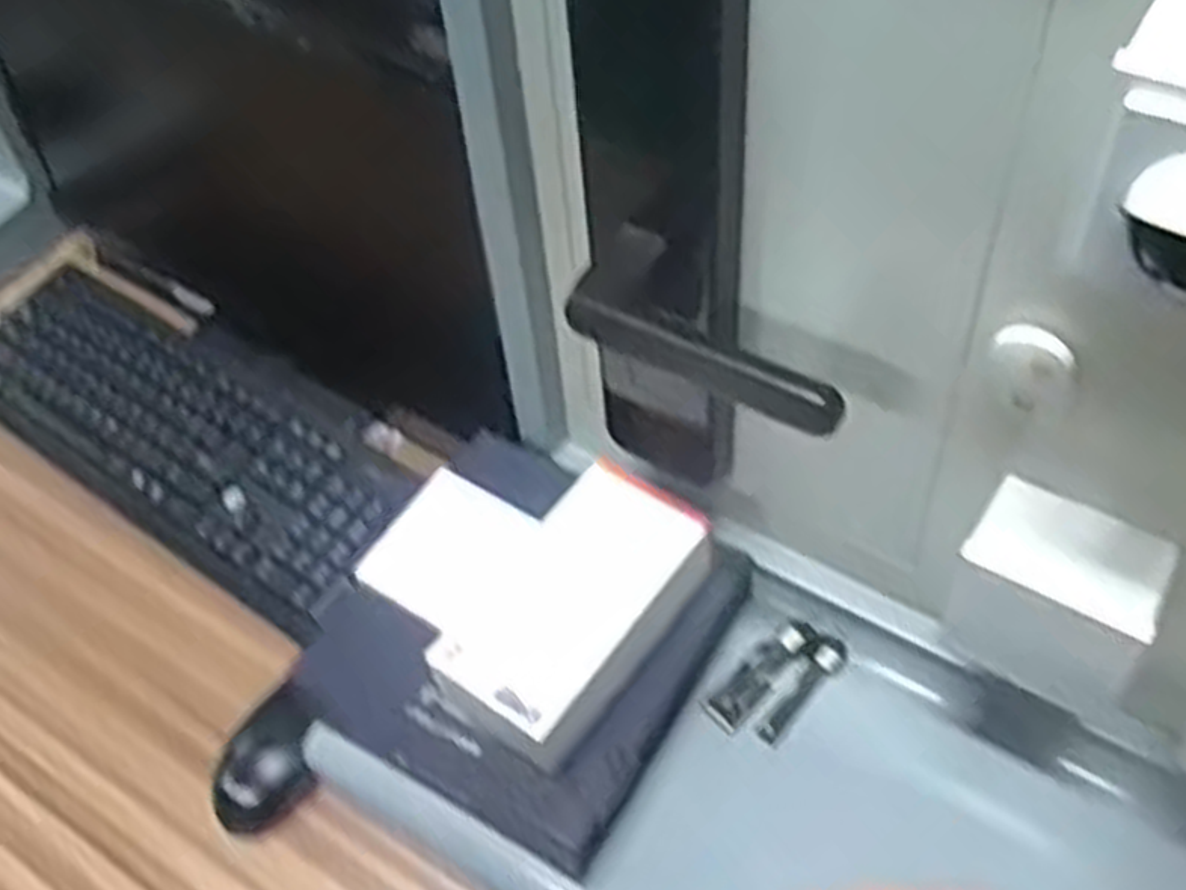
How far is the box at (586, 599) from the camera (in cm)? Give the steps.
Endpoints: (670, 498), (478, 727)
Actual span ~ 16.6 cm
Span in the image = sqrt((670 - 478)**2 + (727 - 498)**2) = 299 px
Focal length ~ 1200 px
Distance = focal length * actual span / span in the image = 1200 * 16.6 / 299 = 66.6 cm
